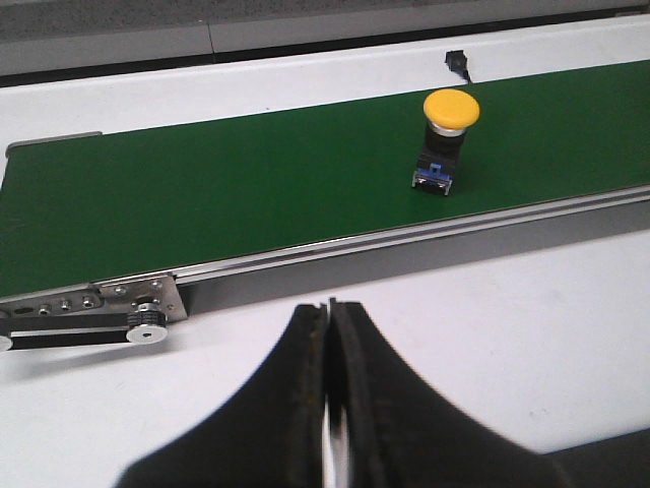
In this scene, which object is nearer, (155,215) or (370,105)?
(155,215)

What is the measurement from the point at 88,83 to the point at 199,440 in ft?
1.992

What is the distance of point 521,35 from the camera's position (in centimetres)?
65.7

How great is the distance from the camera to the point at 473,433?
0.066 m

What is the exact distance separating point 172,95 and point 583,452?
51.9 cm

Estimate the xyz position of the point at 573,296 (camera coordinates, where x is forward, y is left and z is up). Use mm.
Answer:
(421, -208, -63)

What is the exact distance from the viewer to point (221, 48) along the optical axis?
1.987 feet

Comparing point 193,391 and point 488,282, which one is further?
point 488,282

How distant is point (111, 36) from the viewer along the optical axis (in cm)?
56.0

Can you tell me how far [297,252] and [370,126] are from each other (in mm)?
144

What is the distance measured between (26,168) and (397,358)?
1.356 feet

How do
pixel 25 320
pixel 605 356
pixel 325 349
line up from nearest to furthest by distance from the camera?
1. pixel 325 349
2. pixel 25 320
3. pixel 605 356

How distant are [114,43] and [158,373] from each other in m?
0.387

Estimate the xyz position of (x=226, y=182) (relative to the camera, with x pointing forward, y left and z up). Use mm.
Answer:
(402, 80, 31)

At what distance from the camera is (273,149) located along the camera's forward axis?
42.5 centimetres

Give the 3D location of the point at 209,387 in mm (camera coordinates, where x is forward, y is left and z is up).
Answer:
(370, 86, -123)

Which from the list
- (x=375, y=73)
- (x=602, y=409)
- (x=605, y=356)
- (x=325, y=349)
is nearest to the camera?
(x=325, y=349)

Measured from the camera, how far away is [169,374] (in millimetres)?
376

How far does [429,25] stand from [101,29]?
39.0 cm

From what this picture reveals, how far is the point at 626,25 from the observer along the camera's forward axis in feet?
2.209

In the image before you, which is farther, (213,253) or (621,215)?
(621,215)

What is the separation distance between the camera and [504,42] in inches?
25.47

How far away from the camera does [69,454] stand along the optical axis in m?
0.341
